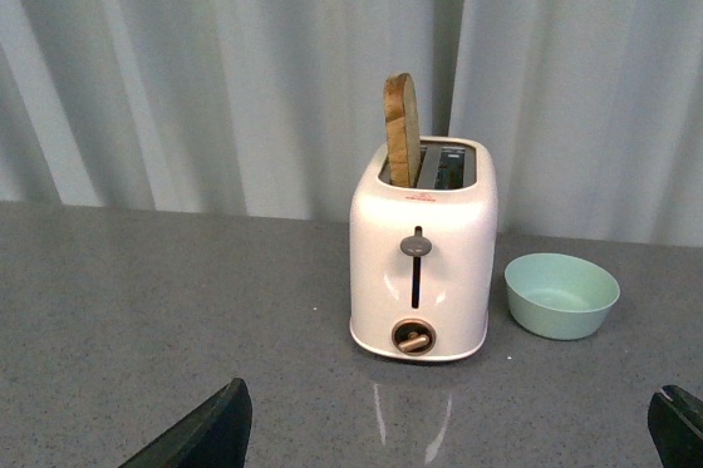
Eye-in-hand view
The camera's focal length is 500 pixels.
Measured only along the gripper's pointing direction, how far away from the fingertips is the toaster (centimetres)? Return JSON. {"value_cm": 27.6}
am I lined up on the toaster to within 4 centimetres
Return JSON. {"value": false}
